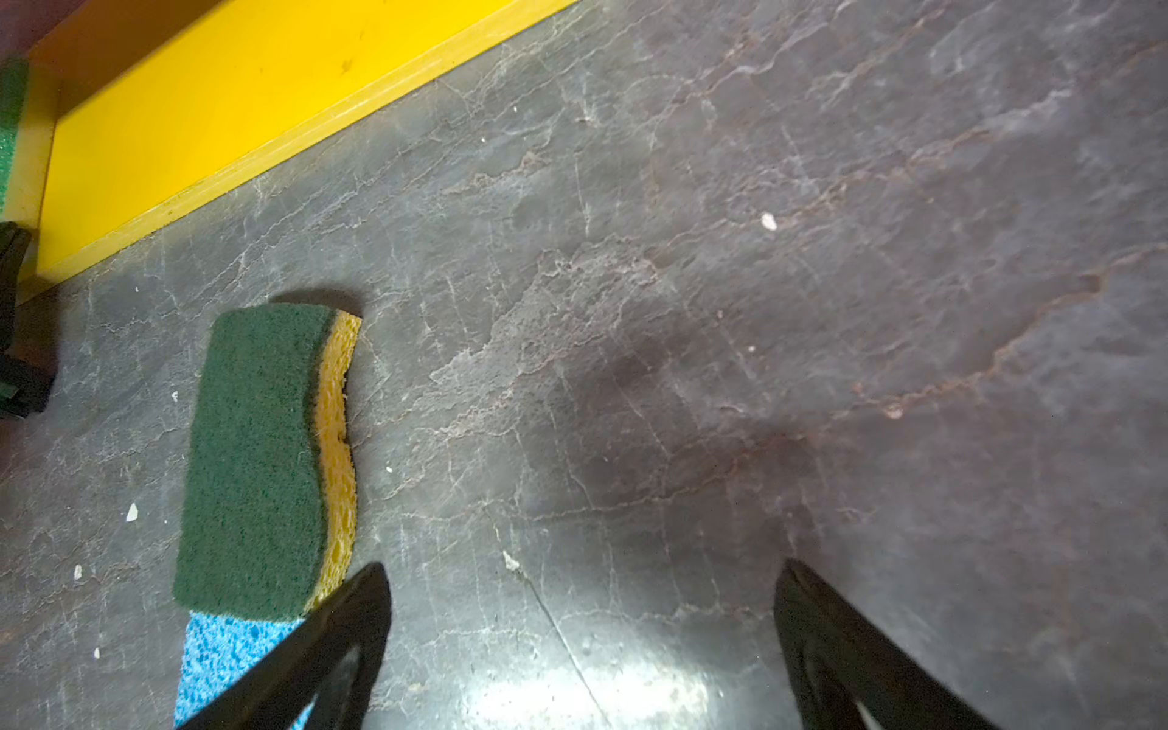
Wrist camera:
To slide the light blue foam sponge away from the centre of the photo, which side of it should you push on, left or right? -> Right
If the photo is cropped starting at the upper edge, would the light blue foam sponge be removed before the scourer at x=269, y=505? -> No
To get the scourer out of the picture by the longest sideways route, do I slide it right or left? -> Right
If the camera panned right, would the scourer's distance from the centre of the view grow? -> Yes
Starting from the middle of the photo, should the arm slide right or left to touch the light blue foam sponge? -> Left
